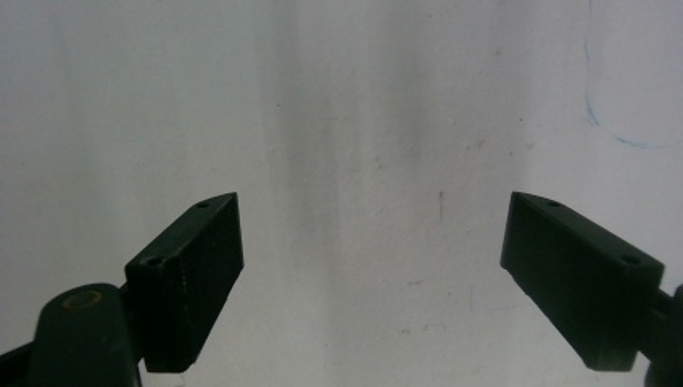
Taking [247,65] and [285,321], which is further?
[285,321]

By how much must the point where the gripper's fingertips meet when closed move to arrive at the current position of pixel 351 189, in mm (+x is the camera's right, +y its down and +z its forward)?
(-4, -10, 40)

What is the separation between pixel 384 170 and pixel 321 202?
0.100ft

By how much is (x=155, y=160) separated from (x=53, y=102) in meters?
0.04

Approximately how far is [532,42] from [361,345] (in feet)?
0.51

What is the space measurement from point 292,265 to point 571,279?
11.3 cm

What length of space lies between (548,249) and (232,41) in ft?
0.41

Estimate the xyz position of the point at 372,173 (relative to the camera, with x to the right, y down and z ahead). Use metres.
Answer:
(0.014, -0.009, 0.151)

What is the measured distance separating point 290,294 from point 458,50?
0.13 m

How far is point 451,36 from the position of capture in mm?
138

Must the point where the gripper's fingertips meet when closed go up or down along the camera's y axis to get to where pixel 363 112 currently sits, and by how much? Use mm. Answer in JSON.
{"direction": "up", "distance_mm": 42}

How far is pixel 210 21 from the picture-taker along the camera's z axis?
13.1 cm

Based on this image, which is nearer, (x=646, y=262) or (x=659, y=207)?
(x=646, y=262)

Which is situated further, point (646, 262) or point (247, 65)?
point (247, 65)

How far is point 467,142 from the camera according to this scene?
0.492 ft

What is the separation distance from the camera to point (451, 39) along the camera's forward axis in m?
0.14

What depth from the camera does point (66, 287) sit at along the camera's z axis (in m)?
0.16

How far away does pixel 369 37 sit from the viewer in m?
0.14

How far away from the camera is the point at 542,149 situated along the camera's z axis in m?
0.15

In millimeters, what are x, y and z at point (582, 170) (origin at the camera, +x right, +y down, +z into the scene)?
(109, -11, 157)

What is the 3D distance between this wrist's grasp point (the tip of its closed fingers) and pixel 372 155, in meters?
0.04

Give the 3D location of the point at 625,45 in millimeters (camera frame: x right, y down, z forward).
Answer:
(118, -61, 143)

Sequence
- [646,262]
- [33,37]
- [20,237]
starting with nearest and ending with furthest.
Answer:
[646,262] → [33,37] → [20,237]

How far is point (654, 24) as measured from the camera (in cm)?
14.1

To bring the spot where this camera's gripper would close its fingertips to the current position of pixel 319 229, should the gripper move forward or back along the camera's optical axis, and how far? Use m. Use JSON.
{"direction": "forward", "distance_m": 0.044}

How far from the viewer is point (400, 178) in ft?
0.50

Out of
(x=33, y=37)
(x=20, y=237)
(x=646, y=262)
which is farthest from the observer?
(x=20, y=237)
